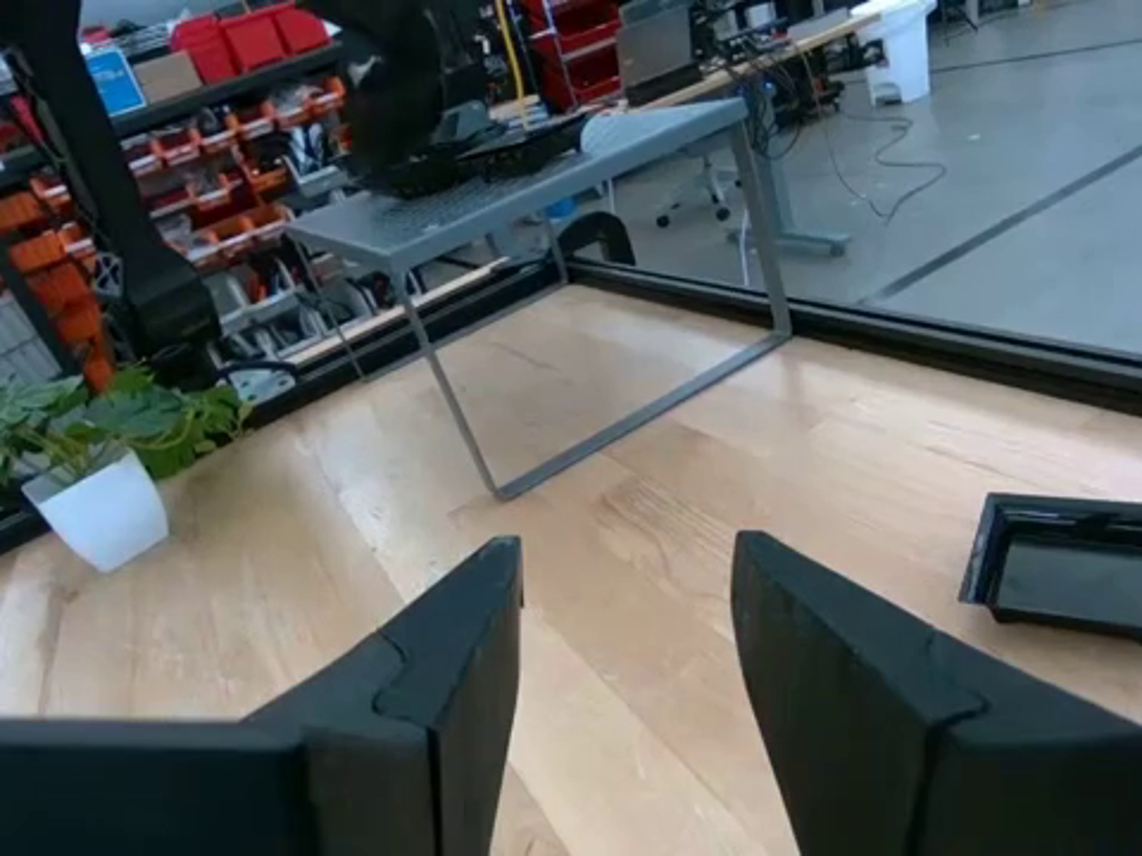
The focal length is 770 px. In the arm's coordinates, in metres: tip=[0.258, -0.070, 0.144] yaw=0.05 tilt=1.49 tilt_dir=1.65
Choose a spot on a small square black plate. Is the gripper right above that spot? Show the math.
Small square black plate: at (1083, 562)
Spot straight below the gripper: below the image
Offset right in the image ≈ 0.135 m
Offset up in the image ≈ 0.131 m
Image right, in the arm's axes = (cos(yaw), sin(yaw)) = (cos(0.05), sin(0.05)) = (0.999, 0.050)
Image up, in the arm's axes = (-sin(yaw), cos(yaw)) = (-0.050, 0.999)
Move = offset right × image right + offset up × image up = 0.135 × (0.999, 0.050) + 0.131 × (-0.050, 0.999) = (0.128, 0.138) m
Goal = tip + move = (0.258, -0.070) + (0.128, 0.138) = (0.386, 0.068) m
Length of the move = √(0.128² + 0.138²) = 0.188 m
Lined up (within 0.02 m)? 0.188 ≥ 0.02, so no
